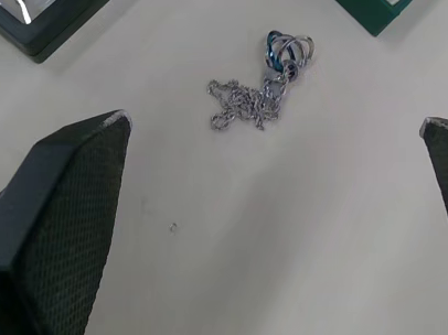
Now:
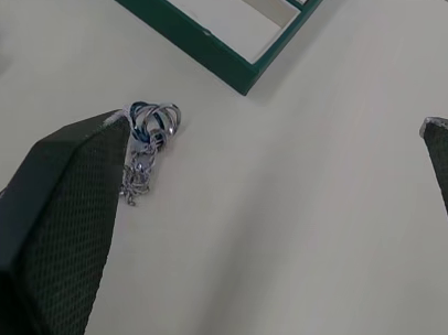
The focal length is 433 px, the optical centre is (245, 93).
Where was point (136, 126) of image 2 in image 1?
[271, 53]
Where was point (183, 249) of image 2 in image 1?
[305, 177]
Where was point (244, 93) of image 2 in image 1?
[375, 34]
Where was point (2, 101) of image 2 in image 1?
[150, 17]
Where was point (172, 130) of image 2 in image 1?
[303, 63]
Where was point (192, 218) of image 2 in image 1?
[316, 150]
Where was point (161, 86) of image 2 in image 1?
[295, 18]
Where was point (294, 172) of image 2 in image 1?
[418, 120]
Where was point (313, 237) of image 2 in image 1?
[430, 187]
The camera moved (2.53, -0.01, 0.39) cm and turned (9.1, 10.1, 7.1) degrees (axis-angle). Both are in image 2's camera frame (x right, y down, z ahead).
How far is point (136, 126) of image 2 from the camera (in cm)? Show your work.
Same point in image 1: (271, 53)
Lens distortion: small
Corrected for the turn = (271, 53) rotated by (-9.1, -10.1, -7.1) degrees = (194, 124)
Disparity in x = 194 - 136 = 58 px
Pixels from centre = 194 - 245 = -51 px
Depth = (focal length * move right - pixels from centre * move ahead) / disparity = (433 * 2.53 - (-51) * 0.39) / 58 = (1095.49 - (-19.89)) / 58 = 1115.38 / 58 = 19.2 cm
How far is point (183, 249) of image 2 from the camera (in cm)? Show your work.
Same point in image 1: (305, 177)
Lens distortion: small
Corrected for the turn = (305, 177) rotated by (-9.1, -10.1, -7.1) degrees = (244, 246)
Disparity in x = 244 - 183 = 61 px
Pixels from centre = 244 - 245 = -1 px
Depth = (focal length * move right - pixels from centre * move ahead) / disparity = (433 * 2.53 - (-1) * 0.39) / 61 = (1095.49 - (-0.39)) / 61 = 1095.88 / 61 = 18.0 cm
